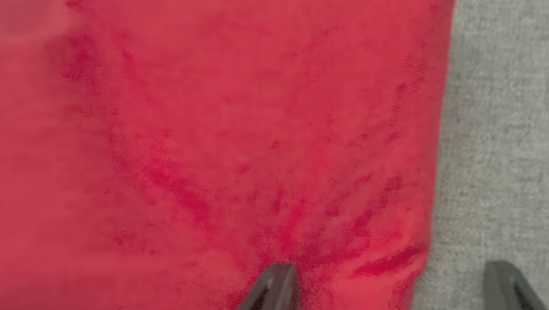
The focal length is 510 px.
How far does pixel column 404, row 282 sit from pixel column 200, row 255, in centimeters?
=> 4.3 centimeters
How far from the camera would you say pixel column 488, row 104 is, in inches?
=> 4.5 inches
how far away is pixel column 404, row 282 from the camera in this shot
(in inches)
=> 3.7 inches
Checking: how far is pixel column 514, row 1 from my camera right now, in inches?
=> 5.1 inches
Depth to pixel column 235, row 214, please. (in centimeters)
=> 10.9 centimeters
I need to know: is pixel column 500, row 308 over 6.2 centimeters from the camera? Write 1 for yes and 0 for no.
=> 1
